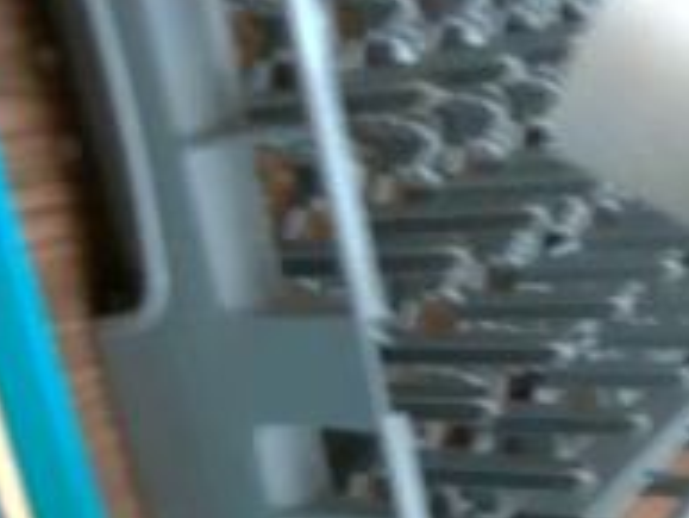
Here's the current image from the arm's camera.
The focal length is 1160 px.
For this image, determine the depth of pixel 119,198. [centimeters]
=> 37cm
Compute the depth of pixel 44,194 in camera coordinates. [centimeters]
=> 38cm
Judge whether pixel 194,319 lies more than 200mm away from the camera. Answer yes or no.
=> Yes
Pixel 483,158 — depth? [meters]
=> 0.54m
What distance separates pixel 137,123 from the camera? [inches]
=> 14in
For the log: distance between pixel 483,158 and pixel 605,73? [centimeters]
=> 27cm
